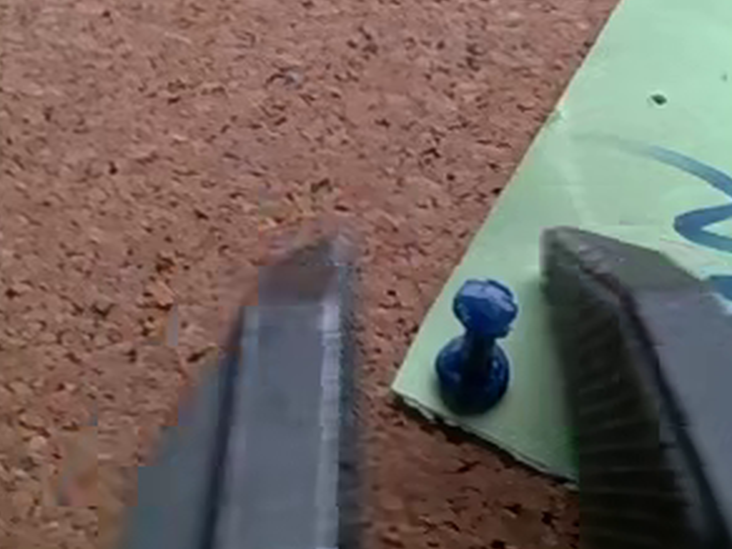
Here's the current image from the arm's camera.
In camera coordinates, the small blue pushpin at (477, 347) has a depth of 95 millimeters.
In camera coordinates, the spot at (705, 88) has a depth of 124 millimeters.
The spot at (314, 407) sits 71 millimeters from the camera.
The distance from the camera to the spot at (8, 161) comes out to 121 millimeters.
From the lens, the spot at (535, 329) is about 105 millimeters away.
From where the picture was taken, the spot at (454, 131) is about 123 millimeters away.
